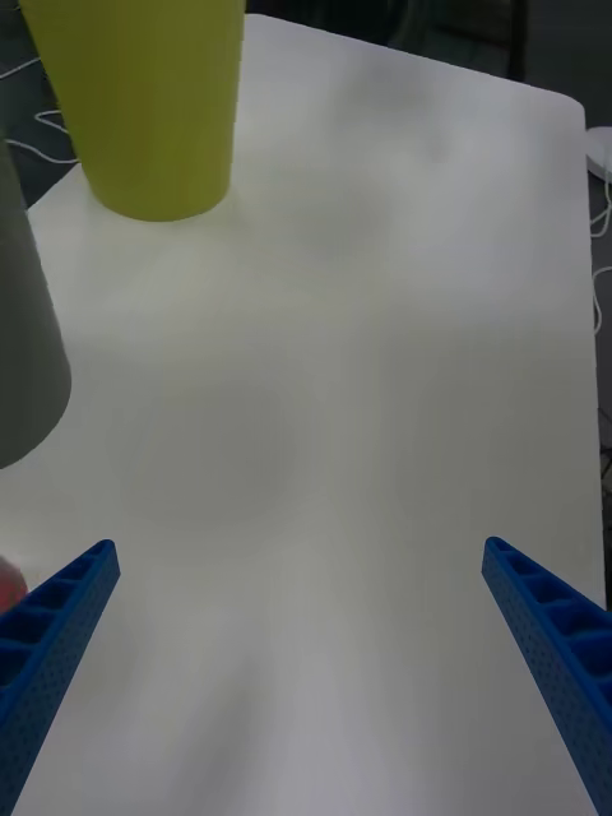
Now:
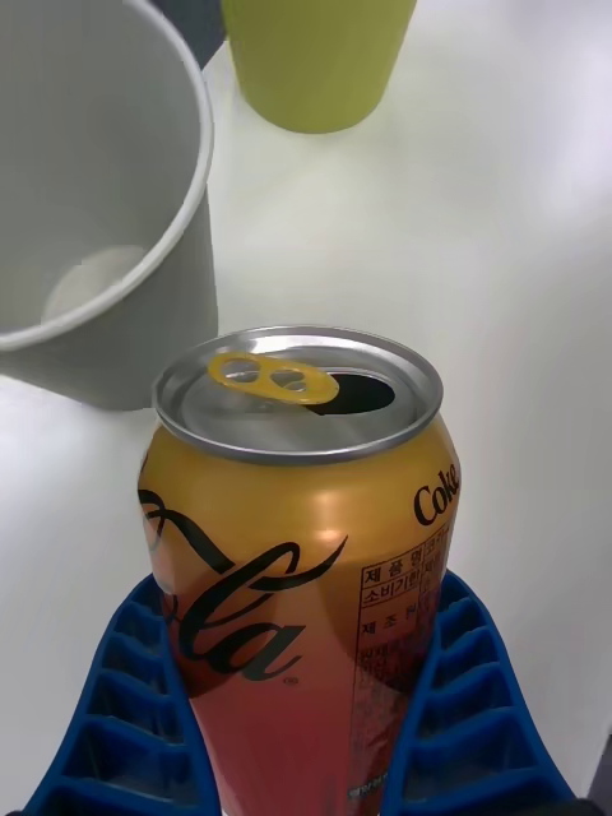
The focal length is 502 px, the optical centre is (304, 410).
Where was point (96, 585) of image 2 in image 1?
out of view
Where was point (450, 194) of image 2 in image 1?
[299, 255]
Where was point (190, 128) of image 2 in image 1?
out of view
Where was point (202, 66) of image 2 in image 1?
[57, 185]
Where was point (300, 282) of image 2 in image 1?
[161, 338]
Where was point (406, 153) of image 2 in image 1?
[253, 229]
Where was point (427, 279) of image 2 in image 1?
[290, 322]
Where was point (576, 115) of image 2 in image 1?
[396, 193]
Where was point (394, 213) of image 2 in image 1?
[249, 273]
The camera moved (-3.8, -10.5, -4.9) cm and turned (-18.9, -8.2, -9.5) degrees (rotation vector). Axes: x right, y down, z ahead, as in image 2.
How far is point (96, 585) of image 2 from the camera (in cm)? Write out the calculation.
Match in image 1: out of view, so can't triangulate
Depth by eye ≈ 39.3 cm
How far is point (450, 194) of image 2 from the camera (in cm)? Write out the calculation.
Match in image 1: (299, 255)
Lens distortion: small
Corrected for the turn = (299, 255) rotated by (18.9, 8.2, 9.5) degrees = (424, 49)
Parallax in y = 49 − 194 = -145 px
Pixels from centre = 49 − 410 = -361 px
Depth = (focal length × move down − pixels from centre × move ahead) ÷ parallax = (502 × (-10.5) − (-361) × (-4.9)) ÷ (-145) = (-5271 − 1768.9) ÷ (-145) = -7039.9 ÷ (-145) = 48.6 cm
